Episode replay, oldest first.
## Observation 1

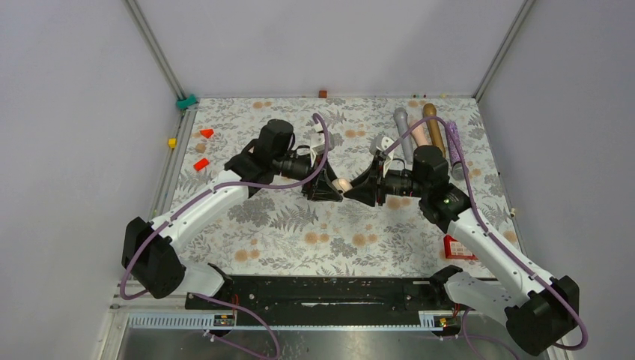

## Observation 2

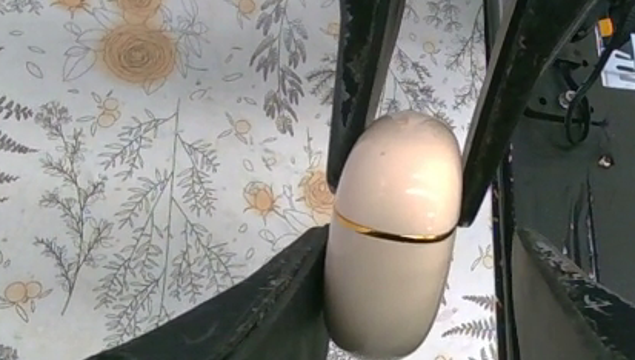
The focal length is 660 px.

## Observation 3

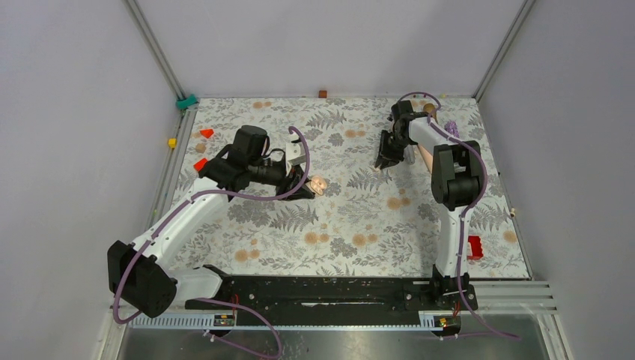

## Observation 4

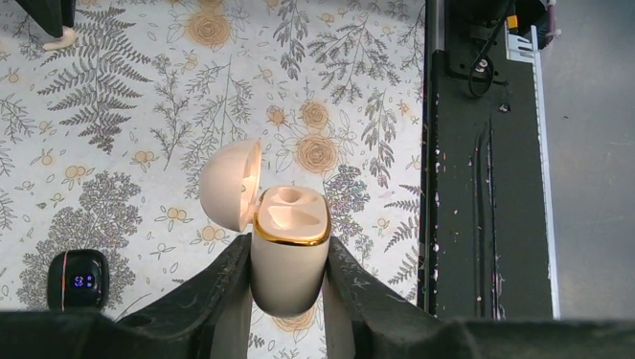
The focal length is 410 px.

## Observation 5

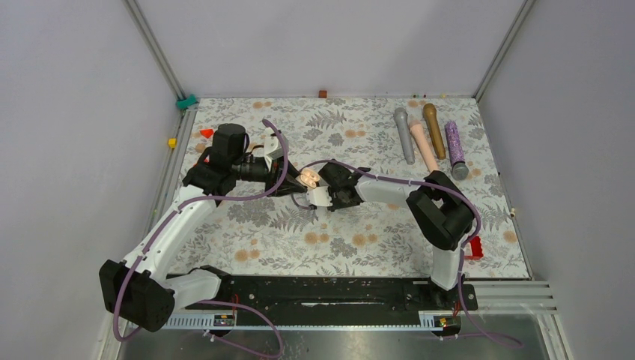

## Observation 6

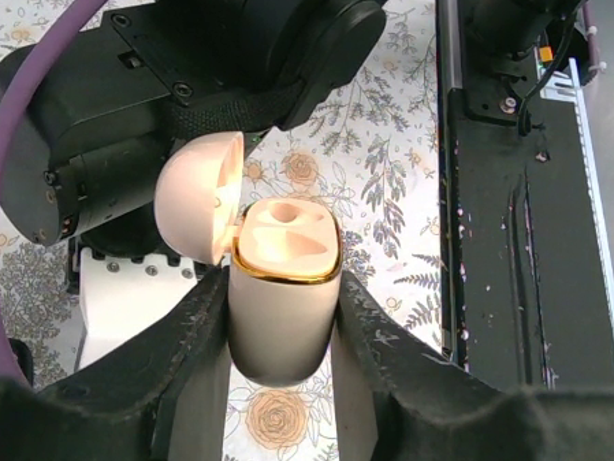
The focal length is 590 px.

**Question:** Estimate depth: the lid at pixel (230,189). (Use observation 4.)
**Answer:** about 112 mm

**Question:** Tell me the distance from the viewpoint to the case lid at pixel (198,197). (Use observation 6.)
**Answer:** about 113 mm

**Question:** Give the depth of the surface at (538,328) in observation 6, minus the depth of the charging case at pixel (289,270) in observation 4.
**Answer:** 337 mm

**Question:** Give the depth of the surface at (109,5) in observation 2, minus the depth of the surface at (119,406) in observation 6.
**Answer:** 369 mm

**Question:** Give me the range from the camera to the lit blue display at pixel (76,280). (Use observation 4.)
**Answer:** about 304 mm

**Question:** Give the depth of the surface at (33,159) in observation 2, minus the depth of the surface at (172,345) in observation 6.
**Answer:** 300 mm

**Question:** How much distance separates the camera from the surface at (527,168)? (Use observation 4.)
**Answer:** about 448 mm

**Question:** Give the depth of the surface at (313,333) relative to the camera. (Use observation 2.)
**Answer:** about 124 mm

